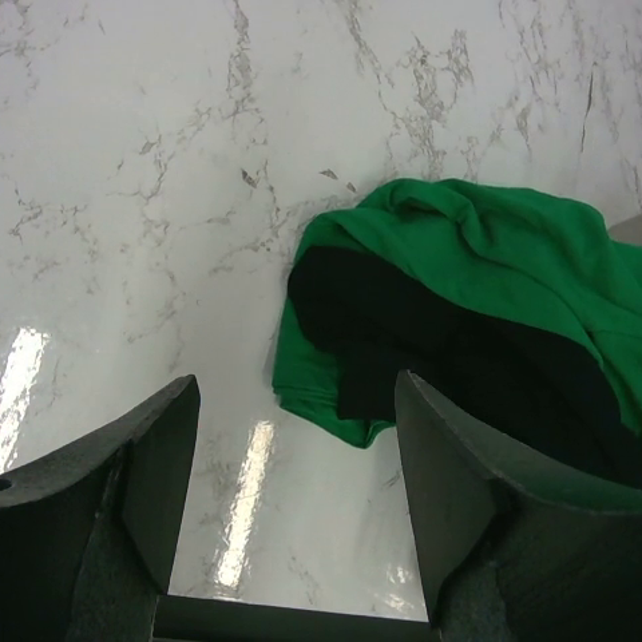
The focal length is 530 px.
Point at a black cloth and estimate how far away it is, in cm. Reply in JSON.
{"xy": [526, 380], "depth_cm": 32.8}
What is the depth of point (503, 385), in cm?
33.3
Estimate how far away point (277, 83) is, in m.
0.39
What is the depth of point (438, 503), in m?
0.10
